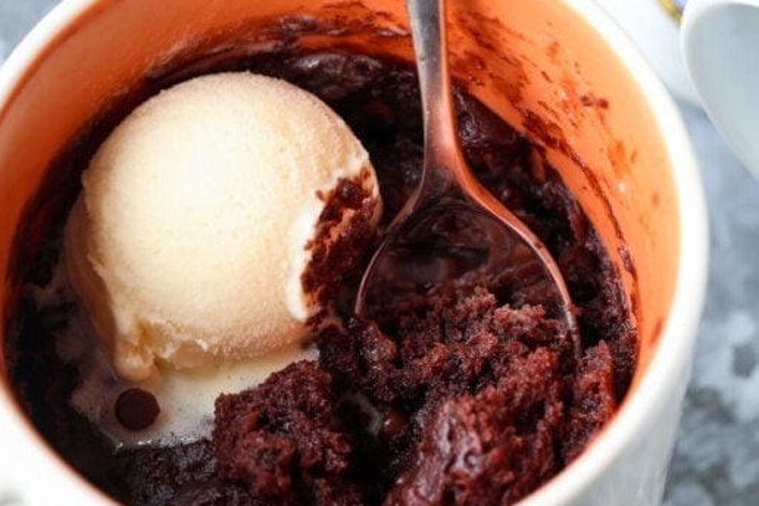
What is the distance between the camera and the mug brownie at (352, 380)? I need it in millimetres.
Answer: 331 millimetres.
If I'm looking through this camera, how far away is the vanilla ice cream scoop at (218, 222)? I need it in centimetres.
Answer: 32.9 centimetres.
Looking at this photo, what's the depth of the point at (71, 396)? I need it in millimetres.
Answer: 338 millimetres.
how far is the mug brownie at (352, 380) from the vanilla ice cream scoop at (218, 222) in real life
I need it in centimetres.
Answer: 2.6 centimetres.
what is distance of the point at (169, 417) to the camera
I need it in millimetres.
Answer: 340 millimetres.
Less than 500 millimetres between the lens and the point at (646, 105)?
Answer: Yes.
